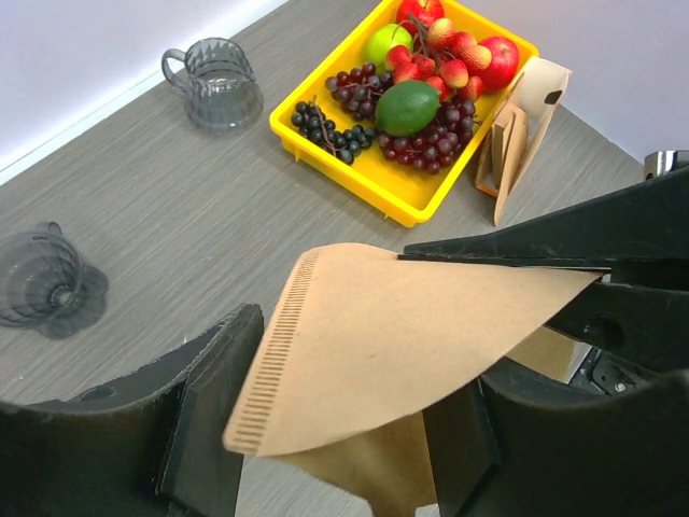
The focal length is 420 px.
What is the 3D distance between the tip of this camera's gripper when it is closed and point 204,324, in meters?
0.400

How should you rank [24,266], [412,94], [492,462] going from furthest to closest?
1. [412,94]
2. [24,266]
3. [492,462]

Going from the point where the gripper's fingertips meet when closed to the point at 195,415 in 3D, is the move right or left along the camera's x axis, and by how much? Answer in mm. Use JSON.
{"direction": "left", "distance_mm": 26}

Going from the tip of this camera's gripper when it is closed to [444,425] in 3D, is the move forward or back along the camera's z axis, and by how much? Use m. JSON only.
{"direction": "back", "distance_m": 0.044}

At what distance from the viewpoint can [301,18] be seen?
70.4 centimetres

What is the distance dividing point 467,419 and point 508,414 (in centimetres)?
2.2

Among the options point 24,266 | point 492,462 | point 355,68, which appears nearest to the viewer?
point 492,462

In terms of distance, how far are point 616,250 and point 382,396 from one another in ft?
0.218

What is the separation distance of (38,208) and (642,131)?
0.883 m

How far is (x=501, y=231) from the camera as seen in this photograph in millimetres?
131

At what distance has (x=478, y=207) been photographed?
605mm

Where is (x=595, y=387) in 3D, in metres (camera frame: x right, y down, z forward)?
(0.311, 0.157, 0.519)

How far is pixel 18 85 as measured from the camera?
51.2 cm

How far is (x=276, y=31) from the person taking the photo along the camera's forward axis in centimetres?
68.7

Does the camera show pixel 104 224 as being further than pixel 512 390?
Yes

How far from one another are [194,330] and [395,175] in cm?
34.0

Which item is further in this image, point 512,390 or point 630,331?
point 630,331

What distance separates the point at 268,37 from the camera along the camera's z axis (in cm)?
68.2

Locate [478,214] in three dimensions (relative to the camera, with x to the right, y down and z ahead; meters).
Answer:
(0.189, -0.065, 0.601)

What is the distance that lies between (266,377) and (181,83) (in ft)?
1.991

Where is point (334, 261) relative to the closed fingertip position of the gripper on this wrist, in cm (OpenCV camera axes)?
(-0.1, -1.8, 0.3)

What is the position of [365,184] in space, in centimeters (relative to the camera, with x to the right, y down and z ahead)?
(2.5, -9.5, 53.0)

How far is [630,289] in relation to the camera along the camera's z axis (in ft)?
0.322

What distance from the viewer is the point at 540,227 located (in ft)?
0.393

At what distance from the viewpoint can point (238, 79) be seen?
21.84 inches

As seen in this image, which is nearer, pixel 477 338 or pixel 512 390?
pixel 512 390

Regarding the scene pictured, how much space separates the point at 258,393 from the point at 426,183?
21.28 inches
